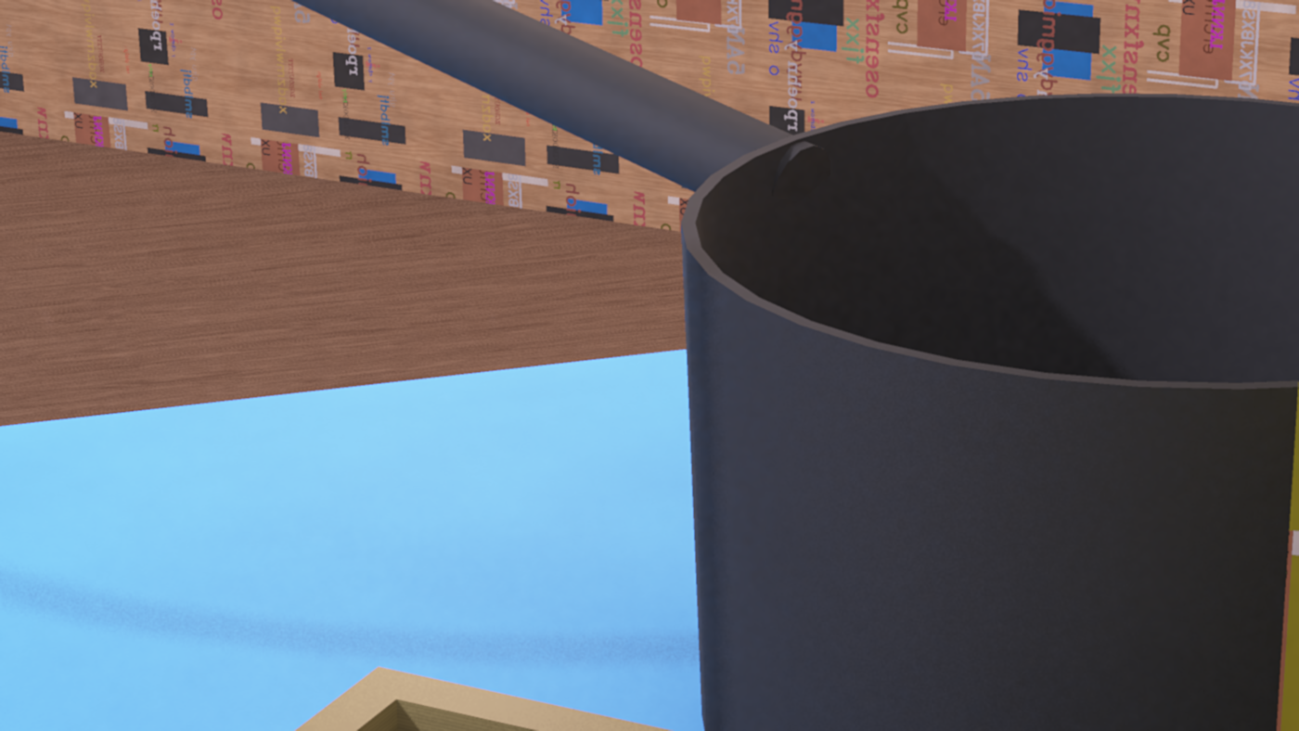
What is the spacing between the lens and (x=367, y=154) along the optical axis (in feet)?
11.548

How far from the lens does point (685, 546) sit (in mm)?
737

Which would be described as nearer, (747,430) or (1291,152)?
(747,430)

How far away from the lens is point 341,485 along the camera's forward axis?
2.556ft

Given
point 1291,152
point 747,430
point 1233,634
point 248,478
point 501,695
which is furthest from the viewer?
point 248,478

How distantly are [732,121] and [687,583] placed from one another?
0.118 metres

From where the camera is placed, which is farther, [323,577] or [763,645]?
[323,577]

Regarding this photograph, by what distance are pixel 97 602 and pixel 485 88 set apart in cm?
15.8

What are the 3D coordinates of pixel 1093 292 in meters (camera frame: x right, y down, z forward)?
(0.109, -0.018, 0.714)

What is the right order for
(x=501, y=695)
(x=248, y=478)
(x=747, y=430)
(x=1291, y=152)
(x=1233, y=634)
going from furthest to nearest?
(x=248, y=478) → (x=1291, y=152) → (x=747, y=430) → (x=1233, y=634) → (x=501, y=695)

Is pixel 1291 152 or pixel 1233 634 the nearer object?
pixel 1233 634

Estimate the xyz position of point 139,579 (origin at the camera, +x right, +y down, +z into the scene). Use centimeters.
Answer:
(-12.7, 5.3, 72.5)

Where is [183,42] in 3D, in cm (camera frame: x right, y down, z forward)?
(-57.5, -39.9, 360.1)

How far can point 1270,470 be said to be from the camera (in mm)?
520

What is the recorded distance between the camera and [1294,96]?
2940 mm

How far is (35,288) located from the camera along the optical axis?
319.0 centimetres

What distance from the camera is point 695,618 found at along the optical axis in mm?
698

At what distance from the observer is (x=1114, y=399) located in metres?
0.518

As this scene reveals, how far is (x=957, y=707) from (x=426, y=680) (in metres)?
0.110

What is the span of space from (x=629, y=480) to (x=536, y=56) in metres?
0.130

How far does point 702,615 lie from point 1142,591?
0.398 feet

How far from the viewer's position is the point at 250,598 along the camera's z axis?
71.3 centimetres

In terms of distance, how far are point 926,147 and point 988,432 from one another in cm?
17.6
